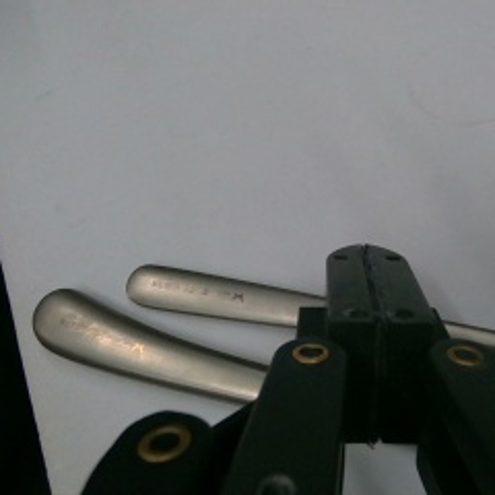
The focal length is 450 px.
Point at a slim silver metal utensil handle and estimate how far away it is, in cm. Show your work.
Location: (81, 328)
Edge pixels: (137, 376), (155, 330)
Size in pixels = sqrt((155 - 137)^2 + (376 - 330)^2) = 49 px
Physical size ≈ 1.4 cm
Distance from the camera = focal length * physical size / size in pixels = 450 * 1.4 / 49 = 12.9 cm
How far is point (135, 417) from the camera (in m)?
0.12
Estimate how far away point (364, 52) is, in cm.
16.8
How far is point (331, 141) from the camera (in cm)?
15.4
